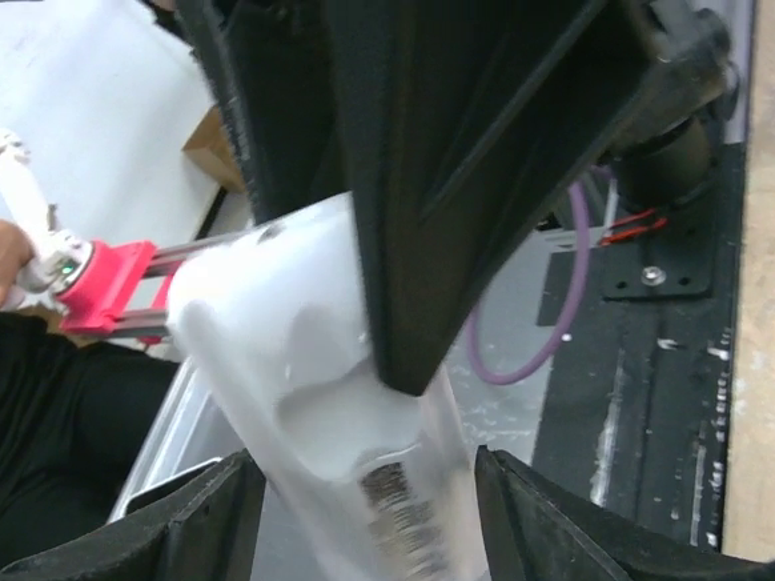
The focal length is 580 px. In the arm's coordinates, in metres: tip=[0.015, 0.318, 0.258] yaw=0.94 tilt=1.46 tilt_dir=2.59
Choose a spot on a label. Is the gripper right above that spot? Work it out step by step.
Label: at (404, 527)
Spot straight below the gripper: (370, 430)
Error right in the image ~ 0.007 m
Error up in the image ~ -0.025 m
Image right, in the arm's axes = (cos(yaw), sin(yaw)) = (cos(0.94), sin(0.94)) = (0.590, 0.808)
Image up, in the arm's axes = (-sin(yaw), cos(yaw)) = (-0.808, 0.590)
Move = error right * image right + error up * image up = 0.007 * (0.590, 0.808) + (-0.025) * (-0.808, 0.590) = (0.024, -0.009) m
Target = tip + move = (0.015, 0.318) + (0.024, -0.009) = (0.039, 0.309) m
Distance to move = sqrt(0.024**2 + (-0.009)**2) = 0.026 m
Lined up (within 0.02 m)? 0.026 >= 0.02, so no
